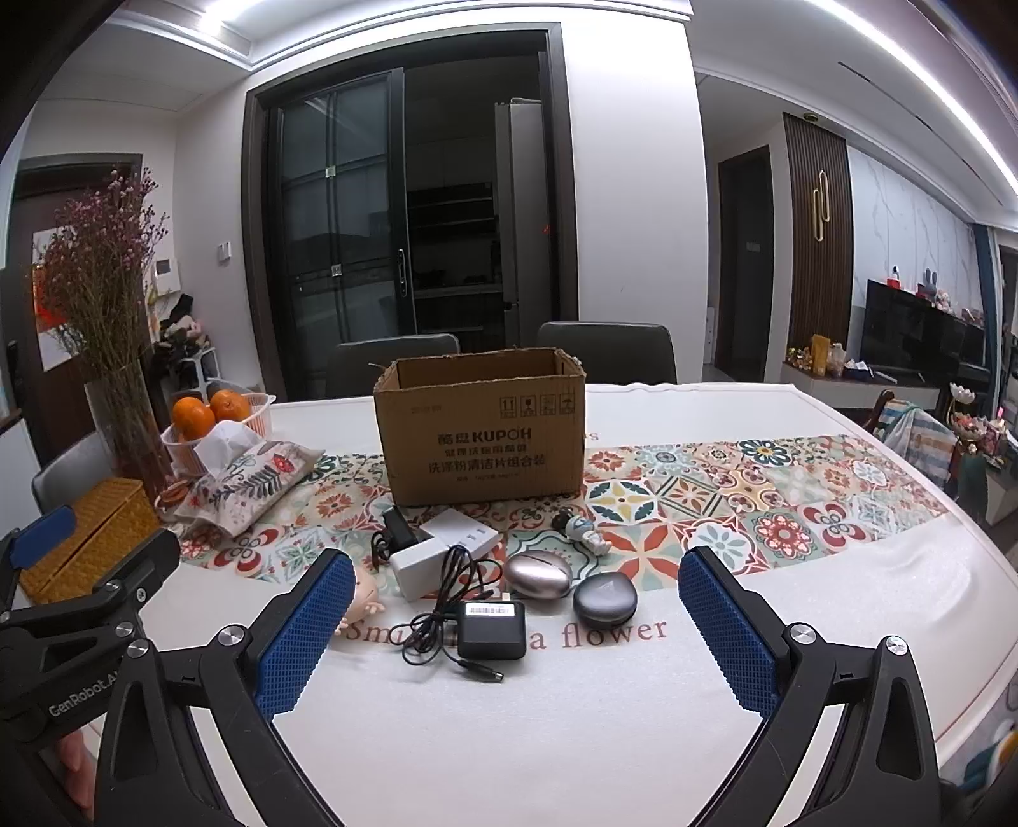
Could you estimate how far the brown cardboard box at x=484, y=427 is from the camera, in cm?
42.0 cm
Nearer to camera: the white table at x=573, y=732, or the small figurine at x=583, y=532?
The white table
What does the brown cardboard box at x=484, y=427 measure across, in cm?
22.6 cm
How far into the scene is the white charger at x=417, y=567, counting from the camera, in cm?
32.0 cm
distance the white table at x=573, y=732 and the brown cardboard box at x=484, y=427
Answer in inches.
12.1 in
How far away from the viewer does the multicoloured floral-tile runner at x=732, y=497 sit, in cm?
44.5 cm
